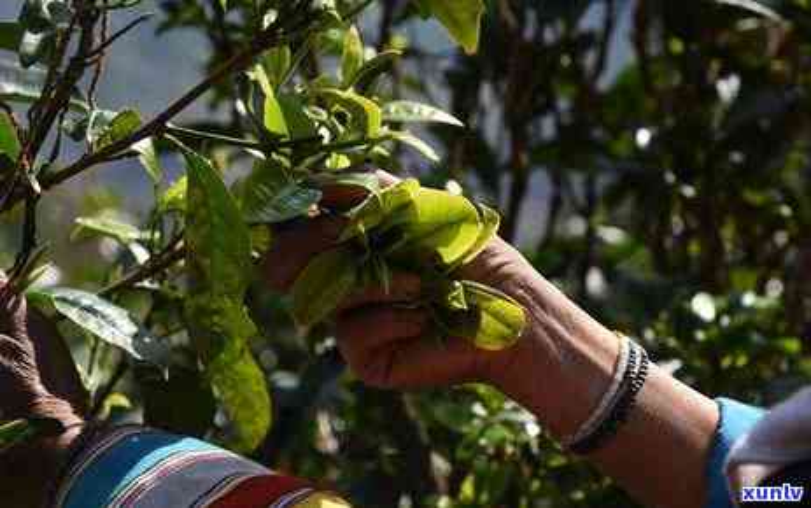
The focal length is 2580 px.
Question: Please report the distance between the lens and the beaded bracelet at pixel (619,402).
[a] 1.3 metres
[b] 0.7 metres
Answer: a

